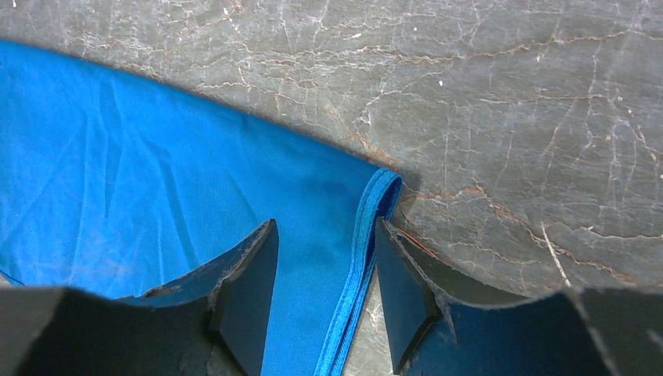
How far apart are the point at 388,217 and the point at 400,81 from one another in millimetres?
66

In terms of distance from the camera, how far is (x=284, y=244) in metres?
0.196

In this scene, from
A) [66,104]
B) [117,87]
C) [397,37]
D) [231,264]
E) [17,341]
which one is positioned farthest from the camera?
[66,104]

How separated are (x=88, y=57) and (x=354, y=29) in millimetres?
234

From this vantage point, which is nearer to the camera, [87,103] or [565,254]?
[565,254]

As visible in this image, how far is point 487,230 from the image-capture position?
5.95 inches

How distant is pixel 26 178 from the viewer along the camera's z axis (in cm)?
32.4

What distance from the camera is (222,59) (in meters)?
0.212

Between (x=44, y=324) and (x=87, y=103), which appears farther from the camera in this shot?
(x=87, y=103)

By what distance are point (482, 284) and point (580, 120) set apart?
98mm

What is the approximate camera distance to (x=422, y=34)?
15.9 cm

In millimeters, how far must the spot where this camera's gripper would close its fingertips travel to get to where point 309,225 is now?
40

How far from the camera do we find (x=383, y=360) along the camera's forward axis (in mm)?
176

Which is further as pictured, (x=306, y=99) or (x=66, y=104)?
(x=66, y=104)

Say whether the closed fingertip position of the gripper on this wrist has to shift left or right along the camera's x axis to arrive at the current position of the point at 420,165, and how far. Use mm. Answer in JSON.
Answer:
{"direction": "right", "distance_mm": 45}

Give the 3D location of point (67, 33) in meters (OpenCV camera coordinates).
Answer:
(-0.222, -0.132, 0.284)

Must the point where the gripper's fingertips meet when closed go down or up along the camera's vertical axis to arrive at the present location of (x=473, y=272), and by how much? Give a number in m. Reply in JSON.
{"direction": "down", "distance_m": 0.022}

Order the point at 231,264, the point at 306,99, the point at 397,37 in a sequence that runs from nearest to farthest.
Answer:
the point at 231,264 → the point at 397,37 → the point at 306,99

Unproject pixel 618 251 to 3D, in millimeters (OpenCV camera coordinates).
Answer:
(113, 24, 131)

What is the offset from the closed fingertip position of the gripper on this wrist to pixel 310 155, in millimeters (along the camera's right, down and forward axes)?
(-9, -35, 31)

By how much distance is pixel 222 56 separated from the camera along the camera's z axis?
21.2cm

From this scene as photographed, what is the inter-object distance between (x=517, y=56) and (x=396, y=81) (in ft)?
0.171

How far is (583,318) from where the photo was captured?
3.3 centimetres

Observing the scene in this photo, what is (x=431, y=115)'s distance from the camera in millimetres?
159

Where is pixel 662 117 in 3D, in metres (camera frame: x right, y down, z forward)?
(0.122, -0.026, 0.124)

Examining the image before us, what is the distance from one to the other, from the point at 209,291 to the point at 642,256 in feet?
0.510

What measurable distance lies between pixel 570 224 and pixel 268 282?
123 millimetres
